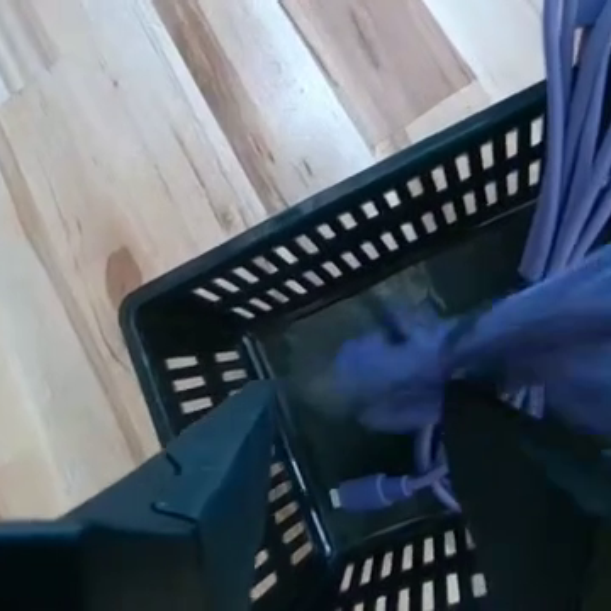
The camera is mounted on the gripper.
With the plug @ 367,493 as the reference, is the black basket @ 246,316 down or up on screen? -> up
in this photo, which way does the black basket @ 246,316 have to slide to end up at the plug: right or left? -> right
